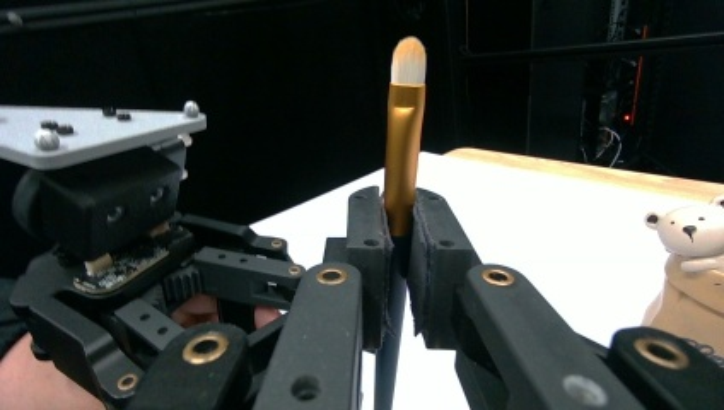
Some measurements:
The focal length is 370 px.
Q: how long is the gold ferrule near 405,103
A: 4.0 cm end to end.
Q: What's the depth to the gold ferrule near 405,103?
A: About 8.9 cm.
